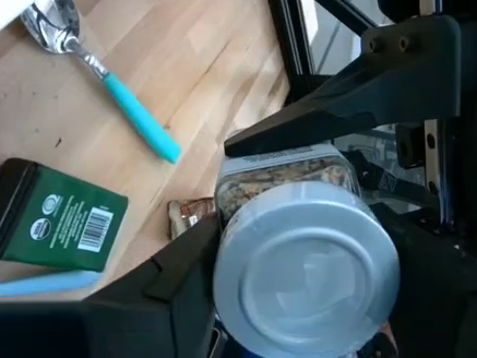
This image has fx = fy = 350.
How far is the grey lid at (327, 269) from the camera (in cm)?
8.0
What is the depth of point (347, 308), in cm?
8.1
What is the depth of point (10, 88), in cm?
21.3
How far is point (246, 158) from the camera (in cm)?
11.7
